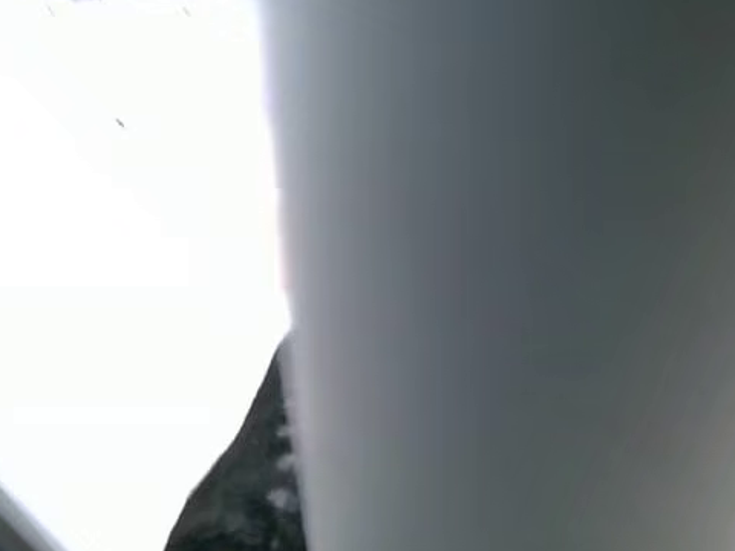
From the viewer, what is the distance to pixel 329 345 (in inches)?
2.44

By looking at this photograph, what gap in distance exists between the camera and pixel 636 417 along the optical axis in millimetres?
55

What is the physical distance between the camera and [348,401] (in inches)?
2.47

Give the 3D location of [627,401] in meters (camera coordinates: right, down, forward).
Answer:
(0.023, 0.011, 0.054)

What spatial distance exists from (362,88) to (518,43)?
13 millimetres

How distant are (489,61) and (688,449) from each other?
1.58 inches

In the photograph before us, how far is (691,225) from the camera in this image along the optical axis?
4.8 centimetres

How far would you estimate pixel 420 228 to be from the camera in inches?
2.07

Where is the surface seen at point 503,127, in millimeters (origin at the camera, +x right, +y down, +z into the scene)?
(10, -11, 48)

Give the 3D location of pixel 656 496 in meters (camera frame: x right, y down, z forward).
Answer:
(0.028, 0.022, 0.058)

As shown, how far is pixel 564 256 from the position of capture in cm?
5.0

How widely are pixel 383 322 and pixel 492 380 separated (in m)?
0.01

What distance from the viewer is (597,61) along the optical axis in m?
0.04

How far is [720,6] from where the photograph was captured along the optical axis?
0.04m

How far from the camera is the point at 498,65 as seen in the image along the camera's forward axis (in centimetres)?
4.6

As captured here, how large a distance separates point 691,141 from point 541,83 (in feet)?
0.04
